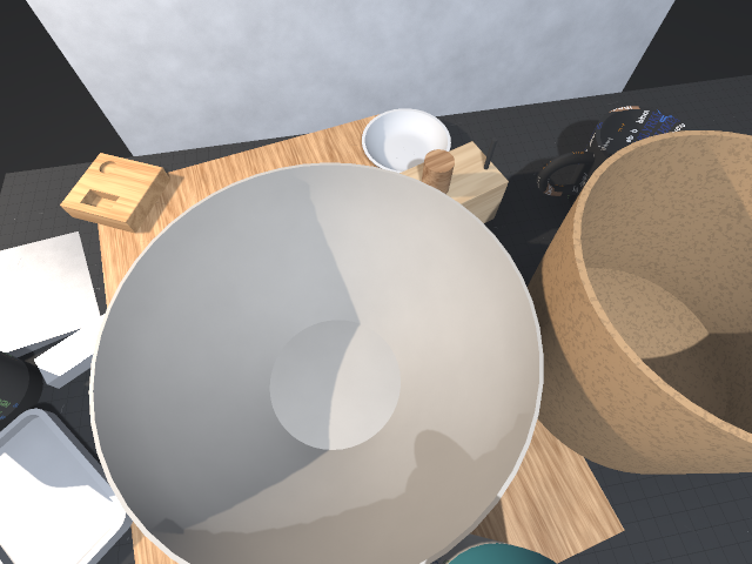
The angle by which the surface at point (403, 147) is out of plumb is 90°.
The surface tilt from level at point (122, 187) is 0°.
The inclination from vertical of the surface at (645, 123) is 3°.
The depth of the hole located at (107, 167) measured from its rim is 4 mm.
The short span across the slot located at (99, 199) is 16 mm.
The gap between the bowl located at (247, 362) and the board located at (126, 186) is 133 mm.
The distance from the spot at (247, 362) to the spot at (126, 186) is 209 mm.
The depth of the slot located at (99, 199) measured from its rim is 11 mm.
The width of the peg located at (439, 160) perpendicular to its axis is 22 mm.
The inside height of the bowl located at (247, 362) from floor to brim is 102 mm.
